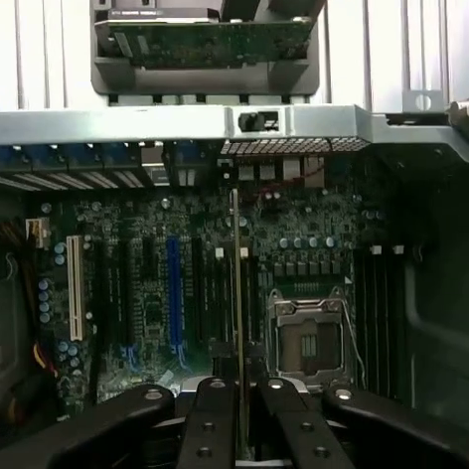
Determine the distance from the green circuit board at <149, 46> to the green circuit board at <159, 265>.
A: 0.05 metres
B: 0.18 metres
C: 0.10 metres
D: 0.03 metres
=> B
